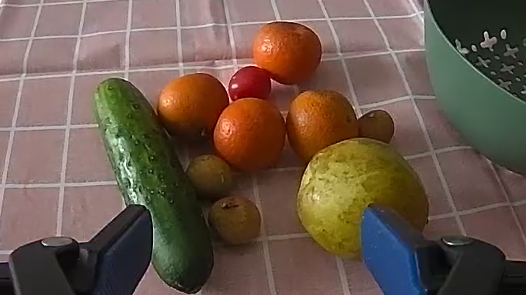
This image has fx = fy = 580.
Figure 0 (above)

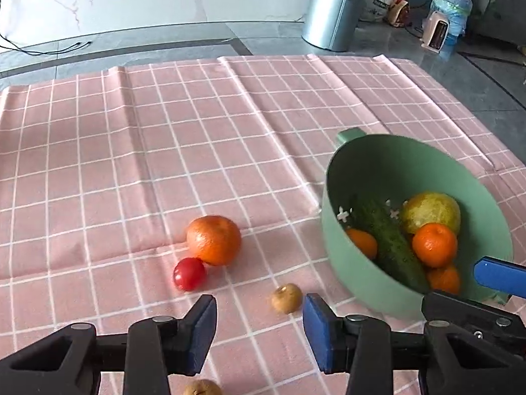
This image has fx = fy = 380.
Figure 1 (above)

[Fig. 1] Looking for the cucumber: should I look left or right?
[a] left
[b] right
b
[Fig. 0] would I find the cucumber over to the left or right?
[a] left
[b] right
a
